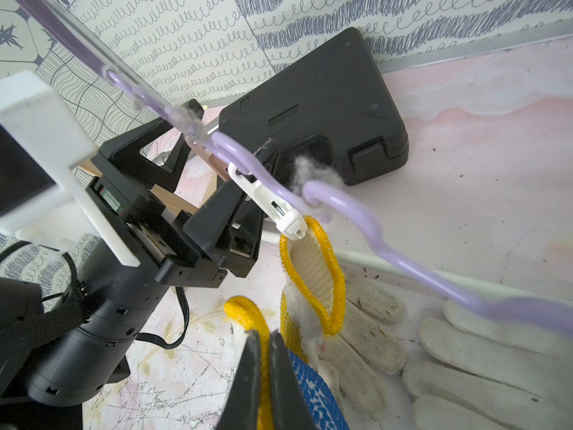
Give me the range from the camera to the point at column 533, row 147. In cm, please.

24.2

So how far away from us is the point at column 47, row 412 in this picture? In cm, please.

13.9

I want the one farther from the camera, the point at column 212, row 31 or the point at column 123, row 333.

point at column 212, row 31

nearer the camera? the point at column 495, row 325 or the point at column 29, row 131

point at column 29, row 131

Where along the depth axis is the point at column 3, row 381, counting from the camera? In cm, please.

11.3

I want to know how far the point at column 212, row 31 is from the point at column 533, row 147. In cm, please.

45.5

